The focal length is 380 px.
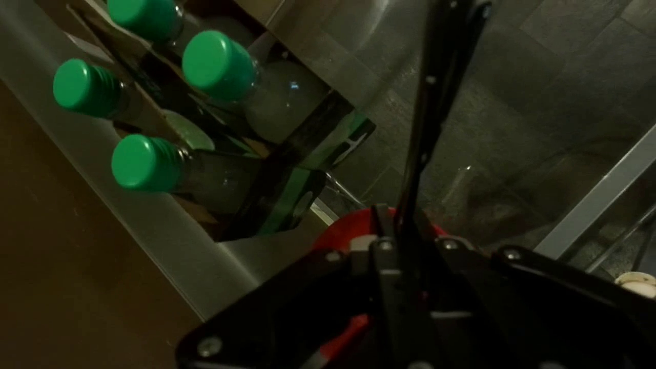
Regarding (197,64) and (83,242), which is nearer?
(197,64)

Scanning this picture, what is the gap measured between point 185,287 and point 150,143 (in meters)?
0.25

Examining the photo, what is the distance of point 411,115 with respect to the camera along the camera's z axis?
1.07 metres

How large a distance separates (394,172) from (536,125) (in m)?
0.39

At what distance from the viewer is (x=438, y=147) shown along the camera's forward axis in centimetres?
105.2

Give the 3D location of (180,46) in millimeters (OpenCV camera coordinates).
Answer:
(-80, -75, 200)

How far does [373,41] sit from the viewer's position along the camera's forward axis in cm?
112.3

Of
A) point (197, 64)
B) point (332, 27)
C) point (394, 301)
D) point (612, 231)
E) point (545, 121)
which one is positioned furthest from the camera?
point (332, 27)

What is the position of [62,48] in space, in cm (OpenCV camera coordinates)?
(-33.4, -17.3, 46.7)

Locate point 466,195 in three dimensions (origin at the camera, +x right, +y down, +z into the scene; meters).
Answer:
(0.367, 0.021, 1.020)

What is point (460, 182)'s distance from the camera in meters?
1.03

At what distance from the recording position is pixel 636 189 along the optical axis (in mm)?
258

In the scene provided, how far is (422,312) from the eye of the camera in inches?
3.47

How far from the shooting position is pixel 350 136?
0.28m

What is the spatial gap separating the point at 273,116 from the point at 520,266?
14.2cm

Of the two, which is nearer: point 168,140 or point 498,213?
point 168,140

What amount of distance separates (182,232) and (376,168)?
0.77 meters

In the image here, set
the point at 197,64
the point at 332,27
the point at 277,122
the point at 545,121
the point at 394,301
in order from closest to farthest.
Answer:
the point at 394,301
the point at 197,64
the point at 277,122
the point at 545,121
the point at 332,27

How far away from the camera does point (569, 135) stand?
0.95 m

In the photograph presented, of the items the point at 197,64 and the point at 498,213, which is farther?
the point at 498,213

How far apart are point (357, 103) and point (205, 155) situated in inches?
38.73

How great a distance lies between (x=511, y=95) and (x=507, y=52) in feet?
0.39

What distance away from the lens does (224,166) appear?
0.19 m
